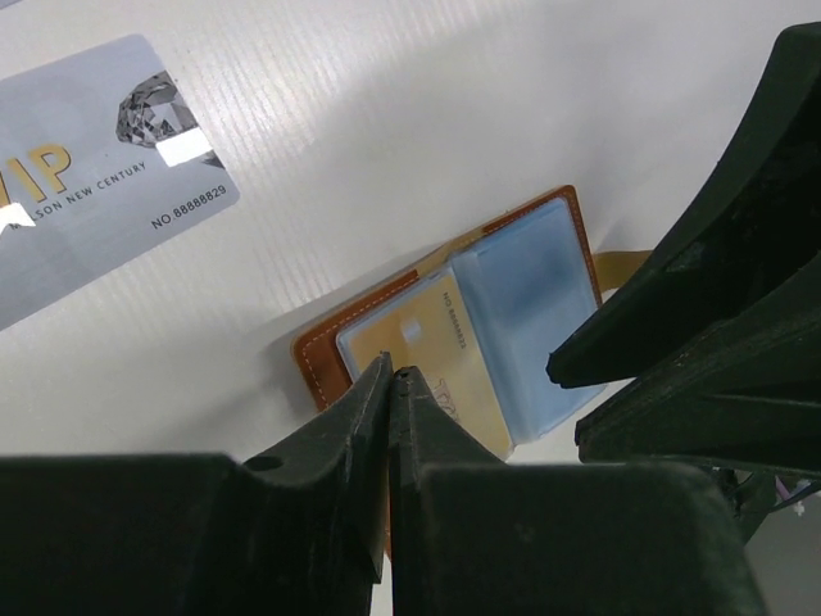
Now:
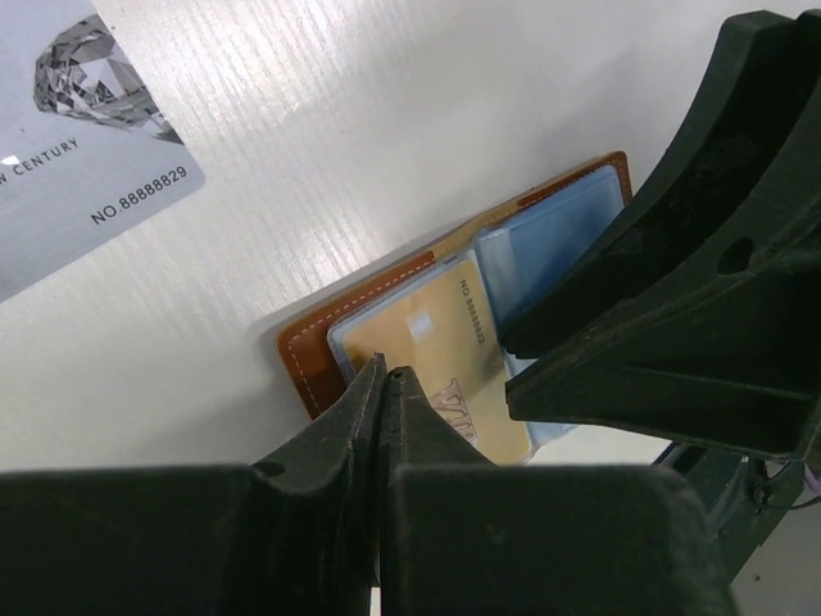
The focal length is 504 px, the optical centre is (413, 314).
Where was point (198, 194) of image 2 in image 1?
[233, 207]
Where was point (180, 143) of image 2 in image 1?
[221, 167]
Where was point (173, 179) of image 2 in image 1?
[215, 195]
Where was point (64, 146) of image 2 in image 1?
[135, 168]
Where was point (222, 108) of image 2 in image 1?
[254, 141]
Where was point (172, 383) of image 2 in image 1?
[207, 361]
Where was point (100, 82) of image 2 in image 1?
[165, 120]
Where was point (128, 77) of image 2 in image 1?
[185, 117]
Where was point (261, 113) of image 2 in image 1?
[284, 145]
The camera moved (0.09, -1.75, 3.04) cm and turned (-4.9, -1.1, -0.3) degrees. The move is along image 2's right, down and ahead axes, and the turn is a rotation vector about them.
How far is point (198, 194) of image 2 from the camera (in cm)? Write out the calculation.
In image 1: (233, 207)
Lens distortion: small
With the camera's turn undone = (233, 207) rotated by (4.9, 1.1, 0.3) degrees = (241, 161)
Parallax in x = 241 - 198 = 43 px
Pixels from centre = 241 - 413 = -172 px
Depth = (focal length * move right - pixels from centre * move ahead) / parallax = (504 * 0.09 - (-172) * 3.04) / 43 = (45.36 - (-522.88)) / 43 = 568.24 / 43 = 13.2 cm
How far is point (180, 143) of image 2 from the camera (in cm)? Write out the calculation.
In image 1: (221, 167)
Lens distortion: small
With the camera's turn undone = (221, 167) rotated by (4.9, 1.1, 0.3) degrees = (227, 119)
Parallax in x = 227 - 180 = 47 px
Pixels from centre = 227 - 413 = -186 px
Depth = (focal length * move right - pixels from centre * move ahead) / parallax = (504 * 0.09 - (-186) * 3.04) / 47 = (45.36 - (-565.44)) / 47 = 610.8 / 47 = 13.0 cm
